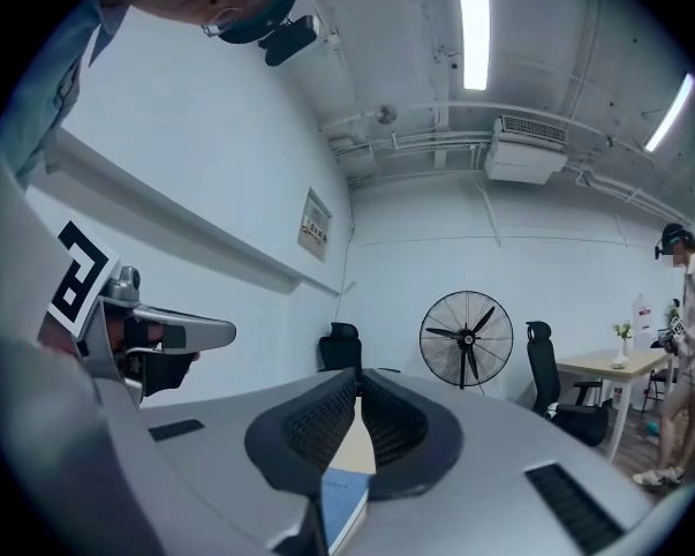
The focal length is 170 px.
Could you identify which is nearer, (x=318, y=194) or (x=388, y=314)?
(x=318, y=194)

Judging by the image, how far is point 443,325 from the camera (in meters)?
1.35

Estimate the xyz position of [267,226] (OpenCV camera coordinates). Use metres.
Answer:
(-0.490, -0.312, 0.995)

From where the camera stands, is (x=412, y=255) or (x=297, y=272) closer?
(x=297, y=272)

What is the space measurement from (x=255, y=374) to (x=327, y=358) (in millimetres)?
642

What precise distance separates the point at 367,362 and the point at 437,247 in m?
1.52

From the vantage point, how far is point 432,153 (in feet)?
6.35

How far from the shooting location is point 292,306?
4.519 ft

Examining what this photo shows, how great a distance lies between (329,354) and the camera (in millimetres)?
1492

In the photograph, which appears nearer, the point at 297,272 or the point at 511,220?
the point at 297,272

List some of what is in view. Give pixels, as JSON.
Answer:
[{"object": "notebook", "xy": [345, 505]}]

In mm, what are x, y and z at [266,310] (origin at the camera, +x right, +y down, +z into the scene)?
(-578, 234, 1177)

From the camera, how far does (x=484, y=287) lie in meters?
1.53

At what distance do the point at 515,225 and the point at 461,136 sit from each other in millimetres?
1280

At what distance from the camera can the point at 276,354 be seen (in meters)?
1.22

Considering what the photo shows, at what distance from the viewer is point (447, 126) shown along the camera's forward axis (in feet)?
4.62

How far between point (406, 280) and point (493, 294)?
982 mm

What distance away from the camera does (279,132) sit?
101.1 cm
